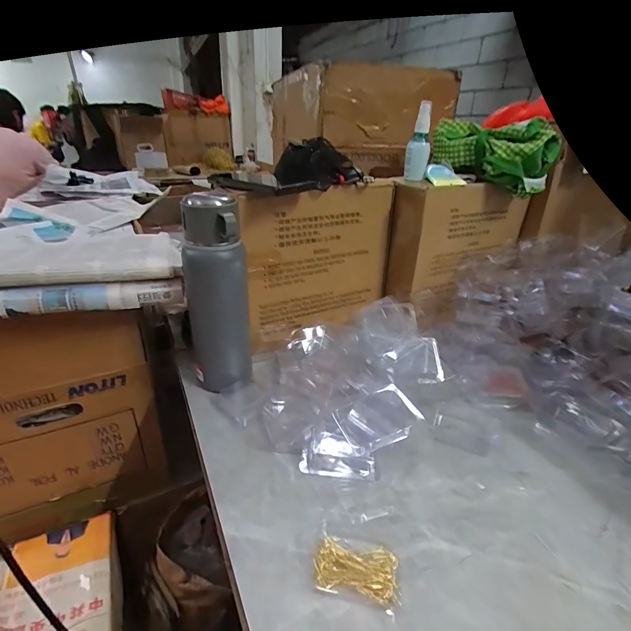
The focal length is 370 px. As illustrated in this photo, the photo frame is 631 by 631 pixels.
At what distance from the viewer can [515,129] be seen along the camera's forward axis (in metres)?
0.63

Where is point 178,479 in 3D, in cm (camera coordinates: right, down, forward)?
(-28.9, 34.4, 76.9)

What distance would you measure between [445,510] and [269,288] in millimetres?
397

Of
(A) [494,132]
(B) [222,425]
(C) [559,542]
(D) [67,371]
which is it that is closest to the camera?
(C) [559,542]

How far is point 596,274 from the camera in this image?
2.082ft

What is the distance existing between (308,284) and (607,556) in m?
0.49

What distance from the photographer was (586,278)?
0.64 meters

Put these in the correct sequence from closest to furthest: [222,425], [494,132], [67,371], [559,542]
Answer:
1. [559,542]
2. [222,425]
3. [67,371]
4. [494,132]

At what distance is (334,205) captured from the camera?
1.952 ft

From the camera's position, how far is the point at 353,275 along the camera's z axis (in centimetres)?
67.8

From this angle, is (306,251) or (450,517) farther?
(306,251)

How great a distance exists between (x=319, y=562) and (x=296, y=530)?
0.151 ft

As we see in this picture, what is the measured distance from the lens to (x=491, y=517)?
0.38m

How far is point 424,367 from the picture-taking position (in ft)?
1.85

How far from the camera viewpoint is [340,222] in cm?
61.2

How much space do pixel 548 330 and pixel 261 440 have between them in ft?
1.74

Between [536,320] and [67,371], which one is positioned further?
[536,320]

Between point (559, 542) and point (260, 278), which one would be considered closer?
point (559, 542)

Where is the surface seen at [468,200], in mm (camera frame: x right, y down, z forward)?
(263, -198, 634)

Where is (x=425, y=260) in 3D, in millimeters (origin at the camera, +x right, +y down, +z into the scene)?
(195, -98, 655)

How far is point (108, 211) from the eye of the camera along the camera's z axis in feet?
3.43

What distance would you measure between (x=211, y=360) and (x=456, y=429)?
0.36 m

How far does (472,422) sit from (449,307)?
0.906 feet
